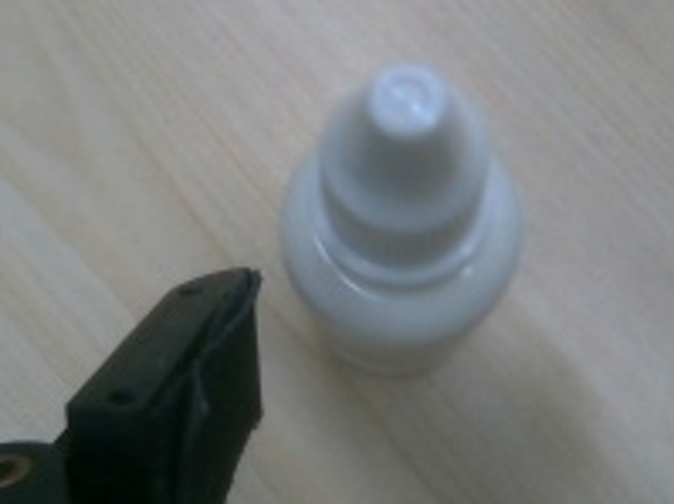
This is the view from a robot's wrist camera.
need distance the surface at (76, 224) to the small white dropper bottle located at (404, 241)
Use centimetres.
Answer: The 3D distance between the surface at (76, 224) and the small white dropper bottle located at (404, 241) comes to 9.4 cm.
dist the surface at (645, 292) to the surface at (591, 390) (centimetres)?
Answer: In the real scene, the surface at (645, 292) and the surface at (591, 390) are separated by 2.2 cm, point to point.
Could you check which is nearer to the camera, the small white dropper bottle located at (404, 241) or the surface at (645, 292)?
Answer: Weighing the small white dropper bottle located at (404, 241) against the surface at (645, 292) for camera distance, the nearer is the small white dropper bottle located at (404, 241).
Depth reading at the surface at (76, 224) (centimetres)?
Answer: The scene depth at the surface at (76, 224) is 14.7 cm.
